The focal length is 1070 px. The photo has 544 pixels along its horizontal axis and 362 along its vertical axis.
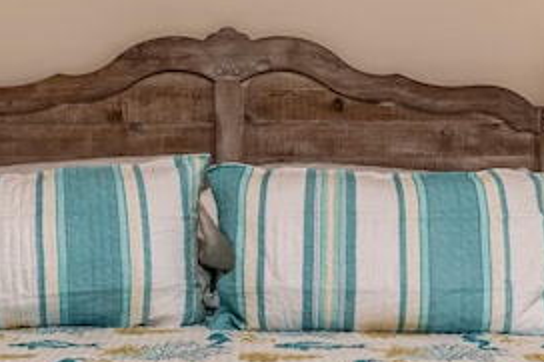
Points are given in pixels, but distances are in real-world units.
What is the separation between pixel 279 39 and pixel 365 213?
2.29 feet

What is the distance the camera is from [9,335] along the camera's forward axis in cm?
225

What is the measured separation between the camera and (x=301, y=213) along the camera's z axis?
2.36 meters

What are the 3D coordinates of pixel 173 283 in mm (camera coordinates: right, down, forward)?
(-222, 229, 2379)

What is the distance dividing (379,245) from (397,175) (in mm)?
229

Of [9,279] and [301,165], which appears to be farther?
[301,165]

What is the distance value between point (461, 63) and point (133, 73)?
896 millimetres

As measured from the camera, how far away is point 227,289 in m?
2.39

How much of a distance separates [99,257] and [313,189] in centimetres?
50

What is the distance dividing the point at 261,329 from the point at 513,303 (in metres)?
0.55

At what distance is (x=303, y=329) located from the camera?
234 cm

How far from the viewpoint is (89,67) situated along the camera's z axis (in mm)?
2918

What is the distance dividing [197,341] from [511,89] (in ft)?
4.10

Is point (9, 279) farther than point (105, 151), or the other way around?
point (105, 151)

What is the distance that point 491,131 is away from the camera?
286 centimetres

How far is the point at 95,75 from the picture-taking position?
285cm

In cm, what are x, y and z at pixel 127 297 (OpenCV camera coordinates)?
(-32, 26, 233)

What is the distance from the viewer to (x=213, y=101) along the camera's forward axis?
2.84 metres

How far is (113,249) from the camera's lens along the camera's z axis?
2345mm

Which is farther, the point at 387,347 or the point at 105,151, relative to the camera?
the point at 105,151

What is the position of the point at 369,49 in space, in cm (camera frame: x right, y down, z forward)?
(26, -36, 293)
